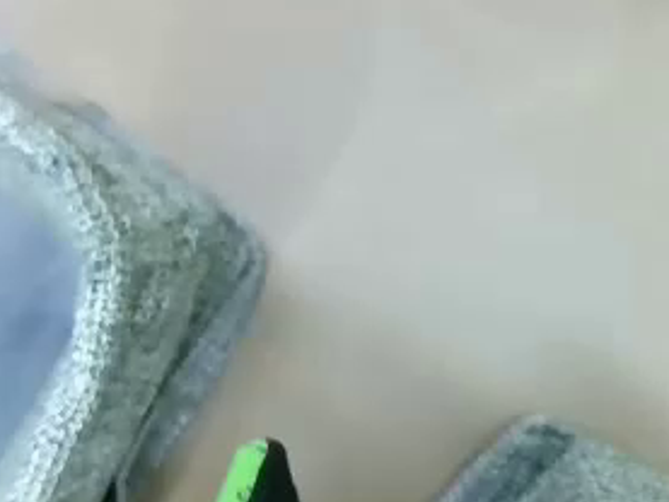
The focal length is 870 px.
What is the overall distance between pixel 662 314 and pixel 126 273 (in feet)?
0.538

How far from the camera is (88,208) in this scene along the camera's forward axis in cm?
14.9

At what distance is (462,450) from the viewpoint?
247 mm

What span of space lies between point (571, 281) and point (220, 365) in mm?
104

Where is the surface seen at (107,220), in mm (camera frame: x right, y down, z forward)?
(-39, -5, 149)

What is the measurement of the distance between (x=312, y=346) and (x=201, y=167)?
0.203ft

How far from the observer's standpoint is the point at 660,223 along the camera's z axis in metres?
0.248

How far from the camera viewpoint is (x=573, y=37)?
0.835 feet

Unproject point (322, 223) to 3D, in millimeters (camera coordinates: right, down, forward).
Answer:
(-4, -8, 255)

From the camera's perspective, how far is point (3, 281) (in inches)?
9.90

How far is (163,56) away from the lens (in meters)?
0.263

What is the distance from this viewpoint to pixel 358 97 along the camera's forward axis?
258 millimetres

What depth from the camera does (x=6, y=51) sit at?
0.876 ft

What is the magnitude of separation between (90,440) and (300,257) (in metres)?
0.107

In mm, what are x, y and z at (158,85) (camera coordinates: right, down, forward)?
(-54, -49, 262)

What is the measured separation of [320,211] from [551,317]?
0.242ft

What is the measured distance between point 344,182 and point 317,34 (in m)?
0.046

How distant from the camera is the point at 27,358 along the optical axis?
0.249 m
